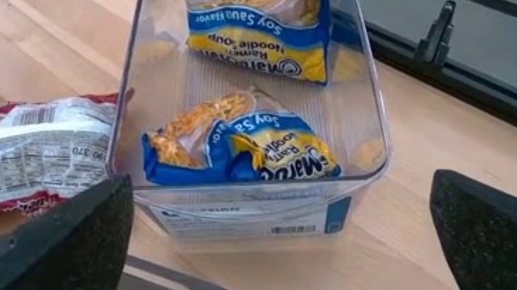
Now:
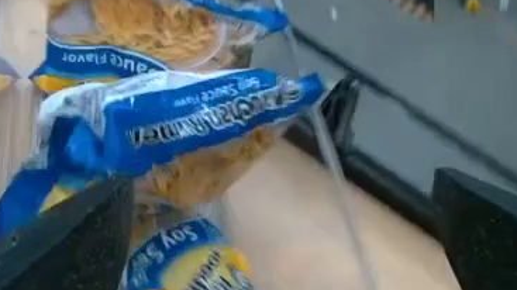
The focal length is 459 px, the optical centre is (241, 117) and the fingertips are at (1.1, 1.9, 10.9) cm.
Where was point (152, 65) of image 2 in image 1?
[250, 12]
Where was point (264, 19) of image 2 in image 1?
out of view
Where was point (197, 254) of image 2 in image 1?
[278, 133]
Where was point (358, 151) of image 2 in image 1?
[450, 64]
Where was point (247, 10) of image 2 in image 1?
out of view
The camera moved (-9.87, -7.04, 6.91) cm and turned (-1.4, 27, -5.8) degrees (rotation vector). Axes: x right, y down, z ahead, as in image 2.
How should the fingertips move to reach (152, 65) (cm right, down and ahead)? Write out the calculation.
Match in image 1: (250, 12)
Lens distortion: small
Corrected for the turn = (250, 12) rotated by (1.4, -27, 5.8) degrees = (31, -22)
Disparity in x = 31 − 152 = -121 px
Pixels from centre = 31 − 241 = -210 px
Depth = (focal length × move right − pixels from centre × move ahead) / disparity = (459 × (-9.87) − (-210) × 6.91) / (-121) = (-4530.33 − (-1451.1)) / (-121) = -3079.23 / (-121) = 25.4 cm
Right of the camera = (x − centre x) × depth / focal length = (152 − 241) × 25.4 / 459 = -4.9 cm
Down from the camera = (y − centre y) × depth / focal length = (65 − 117) × 25.4 / 459 = -2.9 cm
Offset = (right, down, depth) − fingertips = (-4.9, -2.9, 25.4) − (1.1, 1.9, 10.9) = (-6.0, -4.8, 14.5) cm
Would the fingertips close on that exact spot? no
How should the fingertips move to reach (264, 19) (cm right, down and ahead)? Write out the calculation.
Match in image 1: out of view, so can't triangulate
Estimated depth ≈ 26.1 cm
Right of the camera = (x − centre x) × depth / focal length = (264 − 241) × 26.1 / 459 = 1.3 cm
Down from the camera = (y − centre y) × depth / focal length = (19 − 117) × 26.1 / 459 = -5.6 cm
Offset = (right, down, depth) − fingertips = (1.3, -5.6, 26.1) − (1.1, 1.9, 10.9) = (0.2, -7.5, 15.2) cm
Would the fingertips close on that exact spot? no
